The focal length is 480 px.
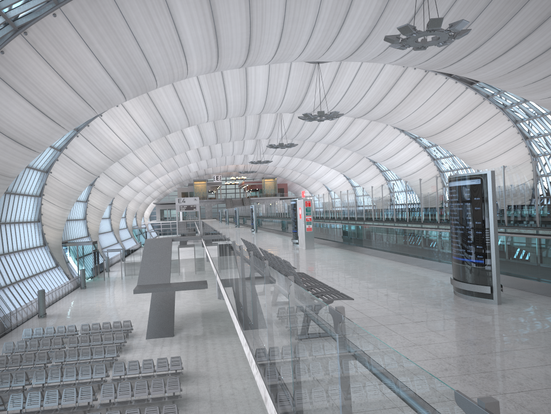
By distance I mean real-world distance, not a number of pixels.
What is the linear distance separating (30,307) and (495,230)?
3324 centimetres

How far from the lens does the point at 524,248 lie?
25.3 feet

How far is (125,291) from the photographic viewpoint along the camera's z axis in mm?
41434

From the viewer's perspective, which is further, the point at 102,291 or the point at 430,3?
the point at 102,291

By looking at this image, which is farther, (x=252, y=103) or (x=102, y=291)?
(x=252, y=103)

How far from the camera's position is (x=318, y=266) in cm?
1205

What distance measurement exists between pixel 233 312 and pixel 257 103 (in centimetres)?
4119

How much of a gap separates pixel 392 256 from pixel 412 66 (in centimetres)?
2757

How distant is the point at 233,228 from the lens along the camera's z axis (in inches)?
1670

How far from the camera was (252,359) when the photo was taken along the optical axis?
512 centimetres

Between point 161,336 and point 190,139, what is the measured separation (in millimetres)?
40948

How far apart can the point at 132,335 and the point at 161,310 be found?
236cm

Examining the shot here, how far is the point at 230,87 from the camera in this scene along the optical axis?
43.2 m

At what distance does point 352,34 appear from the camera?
29647mm

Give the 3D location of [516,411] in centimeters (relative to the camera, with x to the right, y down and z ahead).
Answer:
(168, 141, 331)

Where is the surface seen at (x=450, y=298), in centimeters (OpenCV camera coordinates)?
(268, 139, 730)

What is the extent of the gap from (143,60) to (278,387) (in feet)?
85.6

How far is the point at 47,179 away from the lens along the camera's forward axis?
41734 millimetres

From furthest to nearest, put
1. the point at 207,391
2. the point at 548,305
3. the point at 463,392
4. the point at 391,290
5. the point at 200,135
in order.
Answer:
the point at 200,135 > the point at 207,391 > the point at 391,290 > the point at 548,305 > the point at 463,392

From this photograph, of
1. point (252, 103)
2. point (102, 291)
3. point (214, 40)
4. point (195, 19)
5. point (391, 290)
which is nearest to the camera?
point (391, 290)

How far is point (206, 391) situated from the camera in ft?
57.0

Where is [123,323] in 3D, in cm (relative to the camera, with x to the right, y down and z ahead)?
(-820, 628, 2574)

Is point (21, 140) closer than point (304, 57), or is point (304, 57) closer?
point (21, 140)
